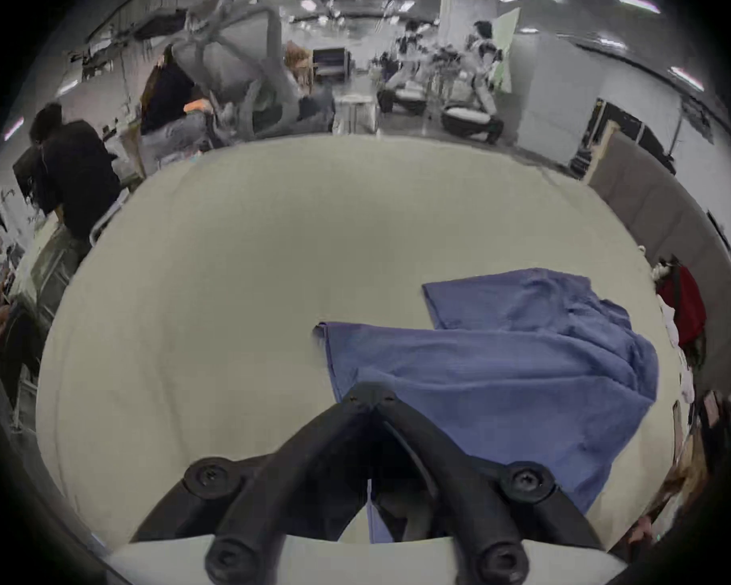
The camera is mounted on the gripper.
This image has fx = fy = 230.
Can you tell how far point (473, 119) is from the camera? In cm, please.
Looks like 180.4 cm.
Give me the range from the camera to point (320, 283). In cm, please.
About 28.6 cm from the camera.
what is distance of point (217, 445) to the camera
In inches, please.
I'd say 6.6 in.
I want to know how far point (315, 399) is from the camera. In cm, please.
It's 20.6 cm away.
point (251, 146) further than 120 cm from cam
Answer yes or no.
No
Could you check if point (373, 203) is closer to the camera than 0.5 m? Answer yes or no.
Yes
